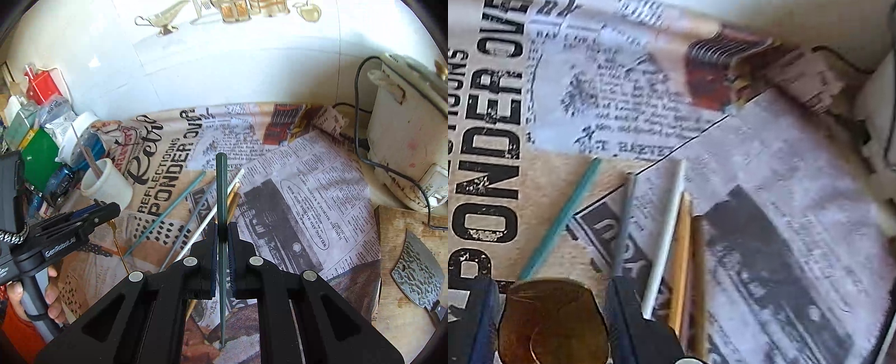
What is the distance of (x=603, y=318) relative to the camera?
11.8 centimetres

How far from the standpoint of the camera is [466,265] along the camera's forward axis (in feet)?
0.716

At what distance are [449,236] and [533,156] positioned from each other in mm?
85

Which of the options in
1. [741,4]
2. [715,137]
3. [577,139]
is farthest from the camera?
[741,4]

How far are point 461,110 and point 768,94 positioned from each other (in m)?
0.325

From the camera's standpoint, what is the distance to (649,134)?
1.124 feet

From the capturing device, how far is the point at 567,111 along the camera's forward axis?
320 mm

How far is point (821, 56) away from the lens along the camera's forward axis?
477 millimetres

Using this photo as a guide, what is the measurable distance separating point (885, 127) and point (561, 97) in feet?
1.155

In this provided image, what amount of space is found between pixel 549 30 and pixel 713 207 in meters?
0.223

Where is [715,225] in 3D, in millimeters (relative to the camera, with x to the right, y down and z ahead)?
(33, 32, 315)

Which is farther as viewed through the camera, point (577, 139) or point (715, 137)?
point (715, 137)

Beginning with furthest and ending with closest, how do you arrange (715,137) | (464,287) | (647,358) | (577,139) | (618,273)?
(715,137)
(577,139)
(618,273)
(464,287)
(647,358)

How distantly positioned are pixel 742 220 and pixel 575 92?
6.65 inches

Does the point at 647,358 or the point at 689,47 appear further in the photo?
the point at 689,47

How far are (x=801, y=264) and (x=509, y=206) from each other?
23.2 centimetres

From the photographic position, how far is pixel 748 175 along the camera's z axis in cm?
36.4

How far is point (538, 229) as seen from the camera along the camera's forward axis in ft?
0.828

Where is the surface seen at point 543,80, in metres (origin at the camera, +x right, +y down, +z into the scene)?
(-0.103, -0.084, 0.328)

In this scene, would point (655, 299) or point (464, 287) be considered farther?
point (655, 299)

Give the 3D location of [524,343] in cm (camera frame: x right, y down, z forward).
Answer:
(-4.1, 4.8, 11.1)

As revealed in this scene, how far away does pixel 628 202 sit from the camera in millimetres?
295

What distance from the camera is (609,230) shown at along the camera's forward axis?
0.901 ft
